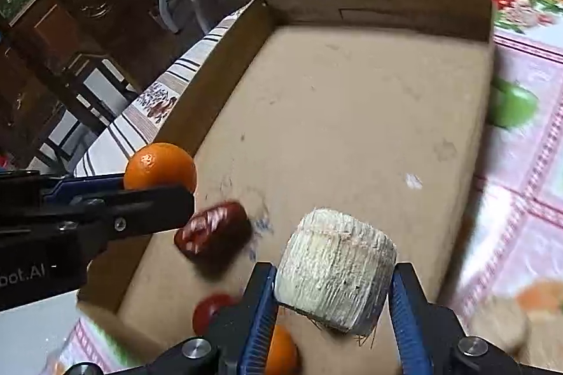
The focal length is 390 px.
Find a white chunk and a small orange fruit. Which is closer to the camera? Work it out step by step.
White chunk: at (336, 267), depth ~ 10.3 cm
Small orange fruit: at (159, 164), depth ~ 15.5 cm
Comparison: 10.3 < 15.5
Closer to the camera: white chunk
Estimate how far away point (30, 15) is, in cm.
181.4
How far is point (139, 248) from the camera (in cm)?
25.8
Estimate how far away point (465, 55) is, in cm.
26.8
